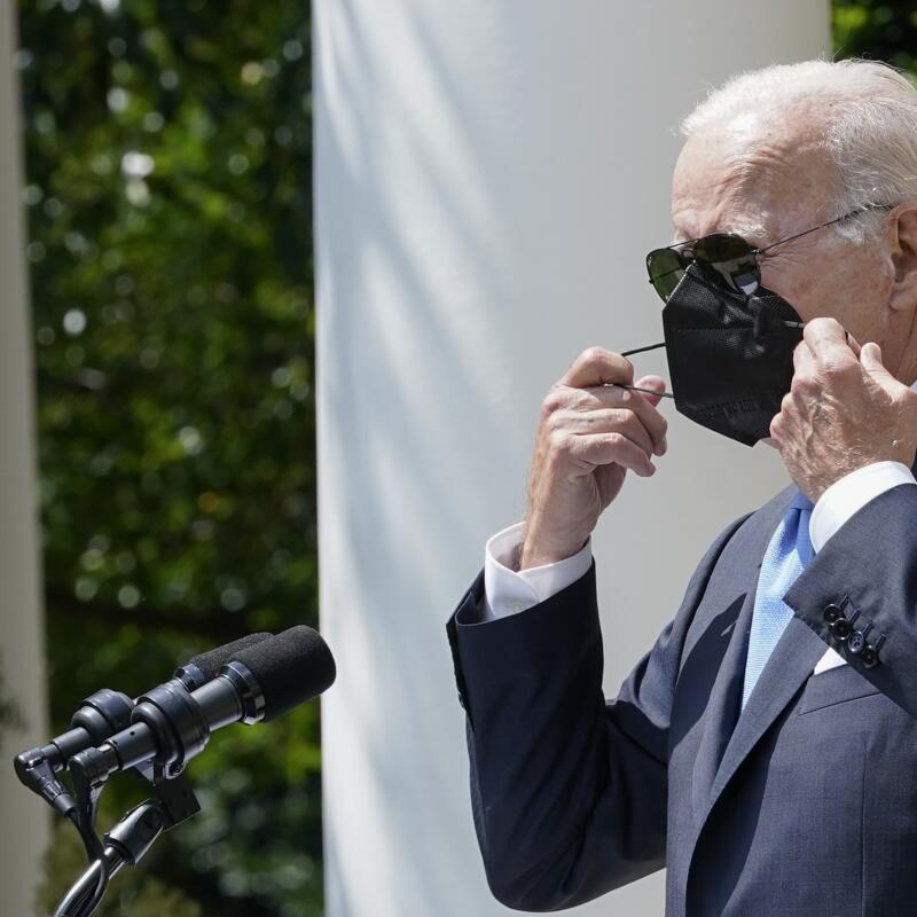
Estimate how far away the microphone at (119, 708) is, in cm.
811.9
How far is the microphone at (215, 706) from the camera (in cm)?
818.1
